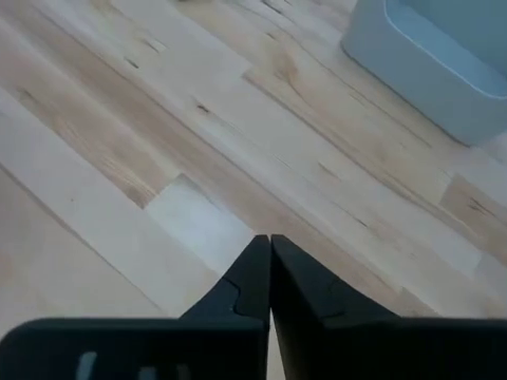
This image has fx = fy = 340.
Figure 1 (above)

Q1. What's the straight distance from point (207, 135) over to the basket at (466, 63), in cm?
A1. 30.8 centimeters

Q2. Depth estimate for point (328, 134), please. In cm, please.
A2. 33.0 centimeters

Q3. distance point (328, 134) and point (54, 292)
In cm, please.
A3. 26.2 centimeters

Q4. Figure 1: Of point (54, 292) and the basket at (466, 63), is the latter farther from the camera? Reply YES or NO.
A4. YES

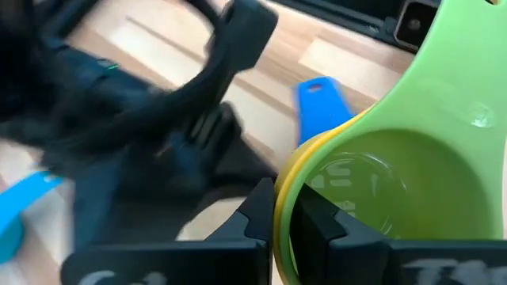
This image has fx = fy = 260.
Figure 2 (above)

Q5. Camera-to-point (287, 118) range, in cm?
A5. 23.9 centimeters

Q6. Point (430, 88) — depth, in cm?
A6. 8.7 centimeters

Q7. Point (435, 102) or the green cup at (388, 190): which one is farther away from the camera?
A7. the green cup at (388, 190)

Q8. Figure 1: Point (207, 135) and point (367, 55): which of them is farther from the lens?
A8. point (367, 55)

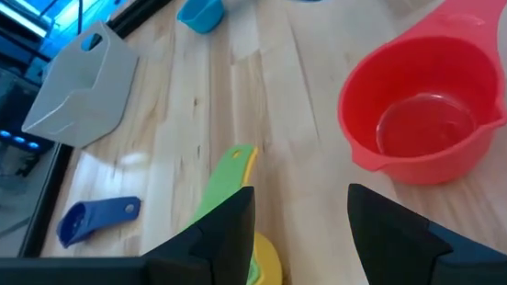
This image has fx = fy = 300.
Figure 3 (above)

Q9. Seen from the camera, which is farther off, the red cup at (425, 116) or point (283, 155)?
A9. point (283, 155)

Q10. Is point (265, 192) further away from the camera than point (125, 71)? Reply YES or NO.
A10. NO

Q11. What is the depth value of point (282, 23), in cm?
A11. 35.4 centimeters

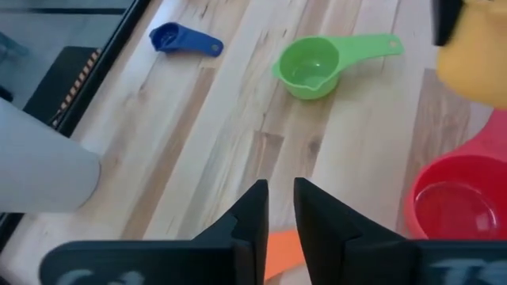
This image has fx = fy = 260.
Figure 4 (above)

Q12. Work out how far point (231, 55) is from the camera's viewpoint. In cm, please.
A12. 38.6 centimeters

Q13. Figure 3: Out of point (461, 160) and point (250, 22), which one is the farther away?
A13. point (250, 22)

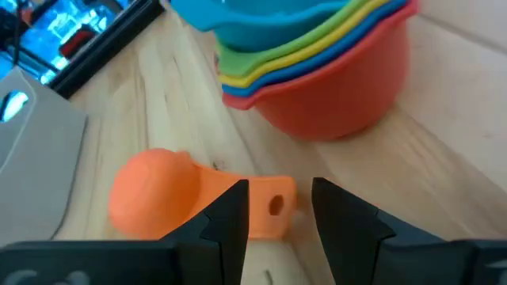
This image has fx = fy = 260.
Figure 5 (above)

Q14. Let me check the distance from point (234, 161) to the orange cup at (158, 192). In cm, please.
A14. 4.7 centimeters

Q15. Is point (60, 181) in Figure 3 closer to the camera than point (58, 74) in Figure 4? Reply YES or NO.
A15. YES

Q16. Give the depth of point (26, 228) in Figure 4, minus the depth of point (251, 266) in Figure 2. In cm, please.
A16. 34.1 centimeters

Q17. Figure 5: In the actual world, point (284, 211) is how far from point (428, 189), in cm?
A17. 5.7 centimeters

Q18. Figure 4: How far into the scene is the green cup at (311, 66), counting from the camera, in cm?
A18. 32.2 centimeters

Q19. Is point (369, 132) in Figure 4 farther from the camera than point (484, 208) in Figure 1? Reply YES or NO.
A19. NO

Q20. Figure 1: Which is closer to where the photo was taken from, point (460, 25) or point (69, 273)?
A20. point (69, 273)

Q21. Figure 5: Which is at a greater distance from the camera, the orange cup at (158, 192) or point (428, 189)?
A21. the orange cup at (158, 192)

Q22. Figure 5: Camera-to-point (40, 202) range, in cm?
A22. 21.7 centimeters

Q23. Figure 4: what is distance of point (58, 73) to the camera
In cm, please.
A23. 205.0 centimeters

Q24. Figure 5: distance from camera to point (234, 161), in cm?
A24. 15.6 centimeters

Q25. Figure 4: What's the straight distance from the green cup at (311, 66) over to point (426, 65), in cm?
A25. 12.9 centimeters

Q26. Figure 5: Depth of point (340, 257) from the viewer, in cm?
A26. 7.8 centimeters

